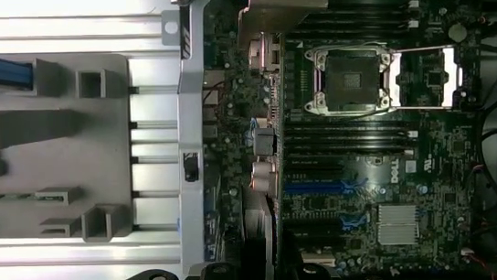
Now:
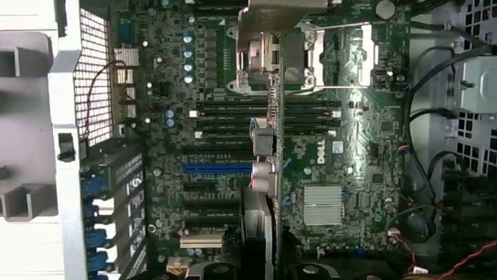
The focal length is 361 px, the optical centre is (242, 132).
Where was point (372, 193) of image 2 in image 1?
[444, 212]
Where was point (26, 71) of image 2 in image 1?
[110, 92]
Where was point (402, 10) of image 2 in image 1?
[472, 33]
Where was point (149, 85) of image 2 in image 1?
[230, 106]
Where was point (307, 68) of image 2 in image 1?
[382, 89]
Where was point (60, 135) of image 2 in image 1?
[185, 155]
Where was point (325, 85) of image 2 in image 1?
[400, 106]
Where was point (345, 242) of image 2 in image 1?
[418, 261]
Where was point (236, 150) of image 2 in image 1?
[310, 170]
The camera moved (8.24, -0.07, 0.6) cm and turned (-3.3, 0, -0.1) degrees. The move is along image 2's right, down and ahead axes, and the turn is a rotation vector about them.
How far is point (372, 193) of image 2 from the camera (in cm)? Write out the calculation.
Match in image 1: (444, 212)
Lens distortion: small
With the camera's turn undone = (444, 212) rotated by (3.3, 0, 0.1) degrees = (442, 191)
Shift in x = 442 - 372 = 70 px
Pixels from centre = 442 - 242 = 200 px
Depth = (focal length * move right - pixels from centre * move ahead) / shift = (361 * 8.24 - 200 * 0.6) / 70 = (2974.64 - 120) / 70 = 2854.64 / 70 = 40.8 cm
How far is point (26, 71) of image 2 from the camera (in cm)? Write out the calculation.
Match in image 1: (110, 92)
Lens distortion: small
With the camera's turn undone = (110, 92) rotated by (3.3, 0, 0.1) degrees = (109, 71)
Shift in x = 109 - 26 = 83 px
Pixels from centre = 109 - 242 = -133 px
Depth = (focal length * move right - pixels from centre * move ahead) / shift = (361 * 8.24 - (-133) * 0.6) / 83 = (2974.64 - (-79.8)) / 83 = 3054.44 / 83 = 36.8 cm
